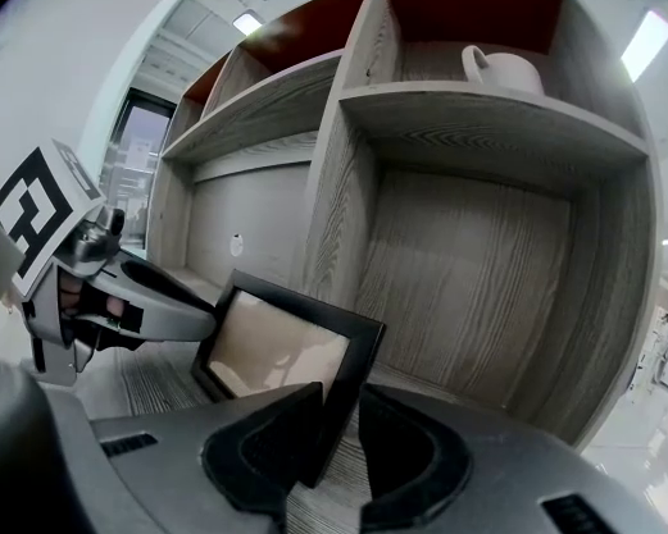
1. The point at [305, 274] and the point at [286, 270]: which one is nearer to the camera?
the point at [305, 274]
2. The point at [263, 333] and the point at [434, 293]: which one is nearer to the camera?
the point at [263, 333]
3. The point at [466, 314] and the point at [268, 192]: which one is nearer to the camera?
the point at [466, 314]
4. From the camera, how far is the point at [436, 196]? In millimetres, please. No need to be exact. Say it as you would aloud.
two hundred nineteen millimetres
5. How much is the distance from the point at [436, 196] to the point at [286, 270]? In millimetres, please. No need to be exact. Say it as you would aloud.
two hundred fifty-eight millimetres
